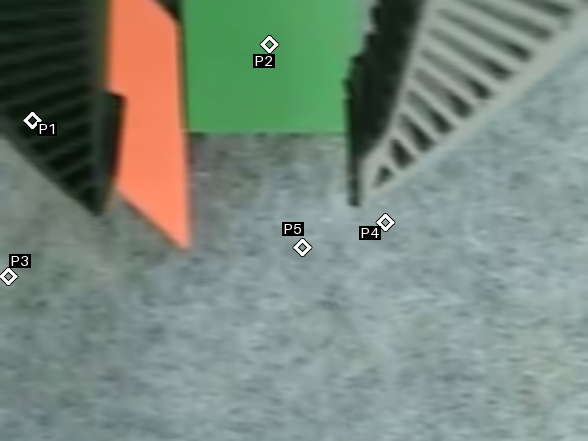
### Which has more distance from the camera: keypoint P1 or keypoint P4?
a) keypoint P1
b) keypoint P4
b

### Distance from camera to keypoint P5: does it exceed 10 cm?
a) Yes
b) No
a

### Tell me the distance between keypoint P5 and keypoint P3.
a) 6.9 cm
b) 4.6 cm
a

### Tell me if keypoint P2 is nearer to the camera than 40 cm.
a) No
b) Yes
b

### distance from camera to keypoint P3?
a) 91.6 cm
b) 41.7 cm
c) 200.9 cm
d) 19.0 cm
d

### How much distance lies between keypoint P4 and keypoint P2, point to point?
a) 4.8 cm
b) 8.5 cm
a

